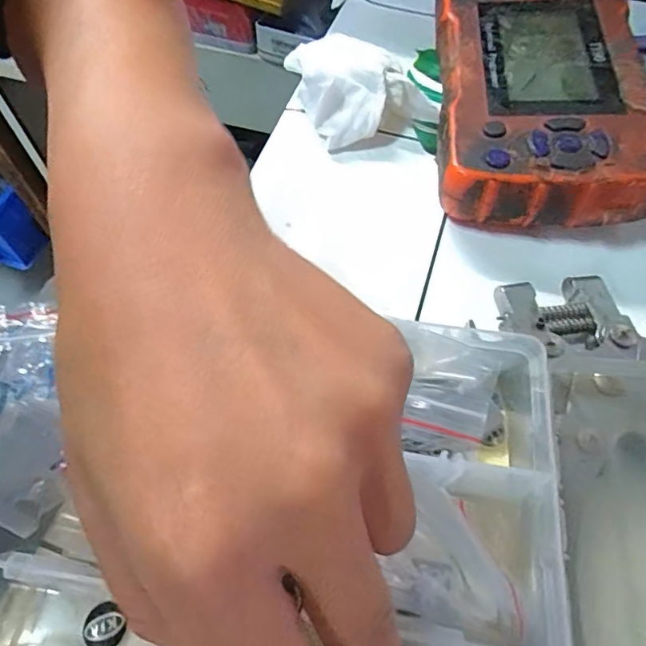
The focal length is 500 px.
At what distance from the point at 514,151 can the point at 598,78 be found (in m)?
0.063

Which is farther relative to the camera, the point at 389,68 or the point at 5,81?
the point at 5,81

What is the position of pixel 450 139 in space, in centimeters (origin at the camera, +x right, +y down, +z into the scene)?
(5.6, -8.1, 22.1)

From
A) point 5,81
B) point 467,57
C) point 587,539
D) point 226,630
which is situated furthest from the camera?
point 5,81

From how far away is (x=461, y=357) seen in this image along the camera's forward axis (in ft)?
0.548

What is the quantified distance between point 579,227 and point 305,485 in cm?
20.2

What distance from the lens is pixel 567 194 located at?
0.210 m

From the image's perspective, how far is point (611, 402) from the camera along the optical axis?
0.179m

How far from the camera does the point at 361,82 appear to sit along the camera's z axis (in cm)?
25.2

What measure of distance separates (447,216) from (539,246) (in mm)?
44

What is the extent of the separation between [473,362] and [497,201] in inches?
3.36

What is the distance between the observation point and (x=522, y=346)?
0.543 feet

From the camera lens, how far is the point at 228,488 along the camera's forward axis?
84 mm

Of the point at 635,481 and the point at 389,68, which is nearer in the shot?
the point at 635,481

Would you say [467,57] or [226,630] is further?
[467,57]

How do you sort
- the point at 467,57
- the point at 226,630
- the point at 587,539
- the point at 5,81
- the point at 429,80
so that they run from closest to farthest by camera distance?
1. the point at 226,630
2. the point at 587,539
3. the point at 467,57
4. the point at 429,80
5. the point at 5,81

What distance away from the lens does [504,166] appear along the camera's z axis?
0.691ft

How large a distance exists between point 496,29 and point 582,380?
189 mm

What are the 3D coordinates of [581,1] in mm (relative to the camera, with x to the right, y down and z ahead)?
(135, -168, 262)

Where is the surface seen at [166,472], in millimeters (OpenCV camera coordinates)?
(-27, 25, 86)

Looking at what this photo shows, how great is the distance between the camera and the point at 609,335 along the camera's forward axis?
19.5 cm

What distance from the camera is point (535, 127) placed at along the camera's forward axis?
21.9 centimetres
